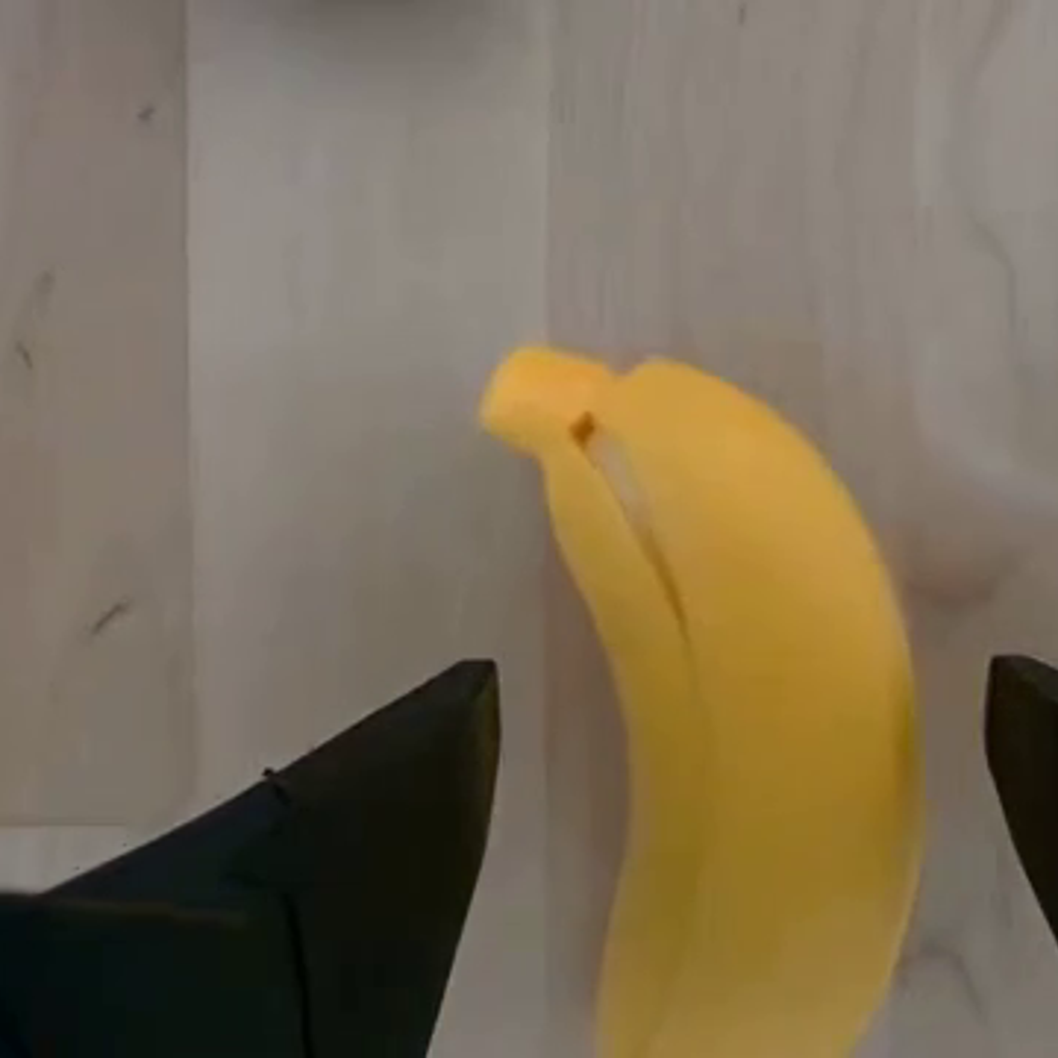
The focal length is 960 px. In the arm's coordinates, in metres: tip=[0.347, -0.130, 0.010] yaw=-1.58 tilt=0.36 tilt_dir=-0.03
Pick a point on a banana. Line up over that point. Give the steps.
Banana: at (718, 553)
Spot straight below the gripper: (741, 698)
Gap right in the image ≈ -0.004 m
Gap up in the image ≈ 0.017 m
Image right, in the arm's axes = (cos(yaw), sin(yaw)) = (cos(-1.58), sin(-1.58)) = (-0.009, -1.000)
Image up, in the arm's axes = (-sin(yaw), cos(yaw)) = (1.000, -0.009)
Move = gap right · image right + gap up · image up = -0.004 · (-0.009, -1.000) + 0.017 · (1.000, -0.009) = (0.017, 0.004) m
Goal = tip + move = (0.347, -0.130) + (0.017, 0.004) = (0.364, -0.126) m
Length of the move = √(0.017² + 0.004²) = 0.017 m
Lined up before moving (within 0.02 m)? 0.017 < 0.02, so yes
